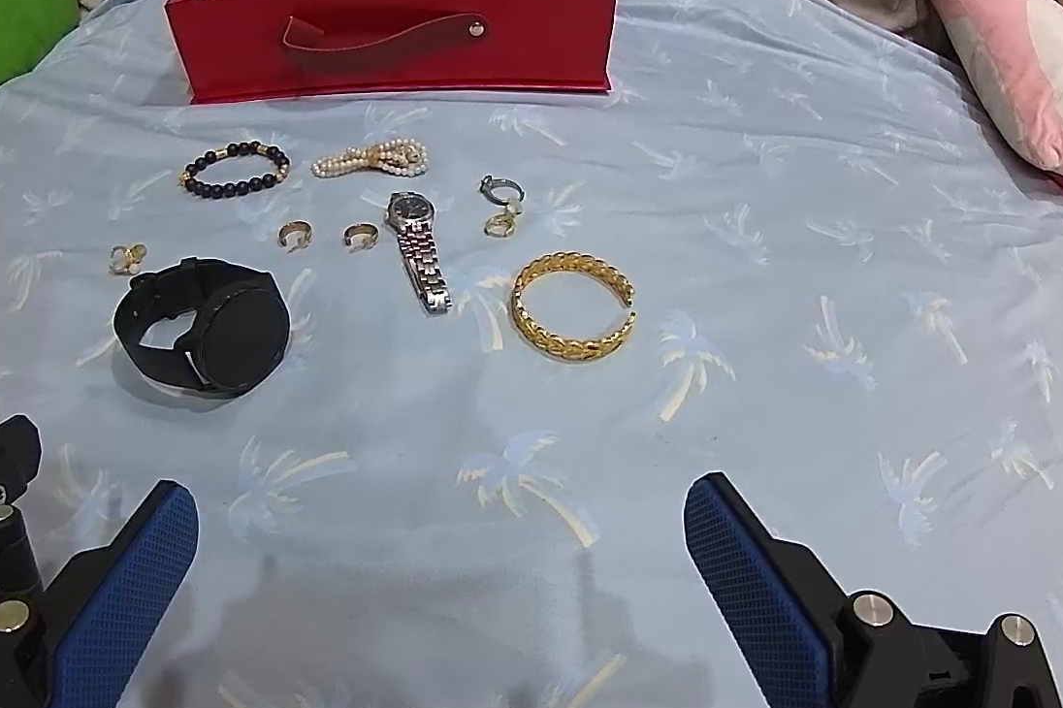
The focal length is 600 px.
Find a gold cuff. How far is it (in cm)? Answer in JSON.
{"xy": [550, 343], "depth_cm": 25.1}
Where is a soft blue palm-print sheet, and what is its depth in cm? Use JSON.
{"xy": [442, 676], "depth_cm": 16.5}
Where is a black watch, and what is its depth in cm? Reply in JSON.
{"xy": [238, 338], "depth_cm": 22.9}
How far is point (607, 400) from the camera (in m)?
0.235
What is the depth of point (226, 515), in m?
0.204
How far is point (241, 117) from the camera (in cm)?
40.0
